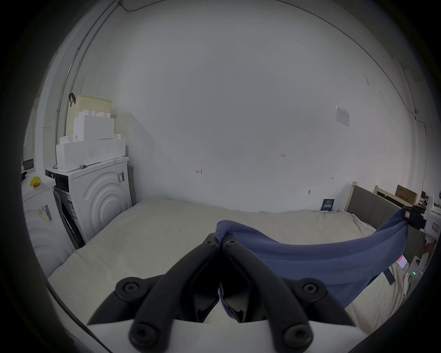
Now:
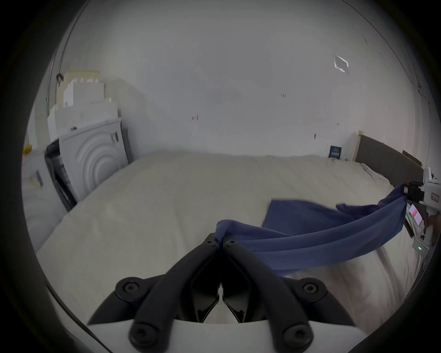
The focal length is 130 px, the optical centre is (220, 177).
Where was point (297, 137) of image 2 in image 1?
[292, 194]
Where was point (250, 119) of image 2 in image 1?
[250, 178]
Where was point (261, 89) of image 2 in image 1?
[263, 150]
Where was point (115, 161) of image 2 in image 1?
[120, 202]
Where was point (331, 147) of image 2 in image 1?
[324, 200]
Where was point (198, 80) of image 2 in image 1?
[206, 135]
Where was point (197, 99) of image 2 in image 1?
[203, 155]
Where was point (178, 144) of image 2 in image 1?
[180, 193]
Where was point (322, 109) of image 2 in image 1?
[318, 166]
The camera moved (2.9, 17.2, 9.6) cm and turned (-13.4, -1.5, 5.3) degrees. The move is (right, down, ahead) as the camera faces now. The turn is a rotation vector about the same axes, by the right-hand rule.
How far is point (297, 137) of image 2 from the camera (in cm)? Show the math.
In image 1: (292, 194)
Lens distortion: too large to triangulate
Depth by eye ~ 89.4 cm
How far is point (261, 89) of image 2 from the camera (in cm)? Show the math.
In image 1: (263, 150)
Lens distortion: too large to triangulate
Depth by eye ~ 75.0 cm
